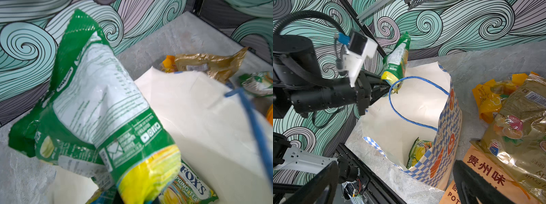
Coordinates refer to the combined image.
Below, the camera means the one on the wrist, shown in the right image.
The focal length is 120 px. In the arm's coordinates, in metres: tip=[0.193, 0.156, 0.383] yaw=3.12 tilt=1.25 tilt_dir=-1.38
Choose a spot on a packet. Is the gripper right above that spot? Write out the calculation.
Packet: pixel (396, 56)
Where the gripper would land: (463, 196)
Offset right in the picture ≈ -0.014 m
Offset up in the picture ≈ 0.228 m
Picture right, in the arm's axes = (cos(yaw), sin(yaw)) = (cos(3.12), sin(3.12)) = (-1.000, 0.022)
Picture up, in the arm's axes = (-sin(yaw), cos(yaw)) = (-0.022, -1.000)
Move = offset right · picture right + offset up · picture up = -0.014 · (-1.000, 0.022) + 0.228 · (-0.022, -1.000) = (0.009, -0.228) m
Goal = tip + move = (0.193, 0.156) + (0.009, -0.228) = (0.202, -0.072) m
Distance to move = √(0.009² + (-0.228)²) = 0.228 m
Lined up (within 0.02 m)? 0.228 ≥ 0.02, so no
